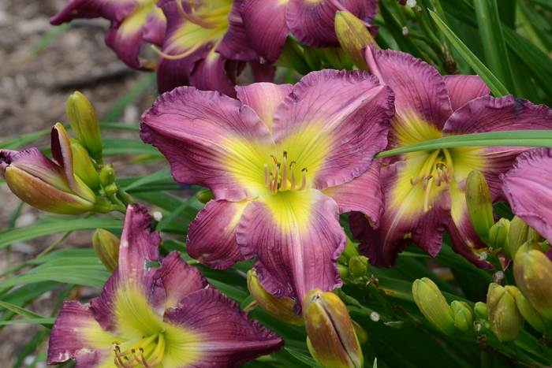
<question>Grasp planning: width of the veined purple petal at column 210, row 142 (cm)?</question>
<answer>5.7 cm</answer>
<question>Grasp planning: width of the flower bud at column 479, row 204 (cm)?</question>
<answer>1.3 cm</answer>
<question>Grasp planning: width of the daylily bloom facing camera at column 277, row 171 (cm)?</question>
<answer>13.4 cm</answer>
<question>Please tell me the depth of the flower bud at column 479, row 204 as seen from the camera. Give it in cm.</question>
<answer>54.1 cm</answer>
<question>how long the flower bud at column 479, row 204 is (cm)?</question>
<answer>4.1 cm</answer>
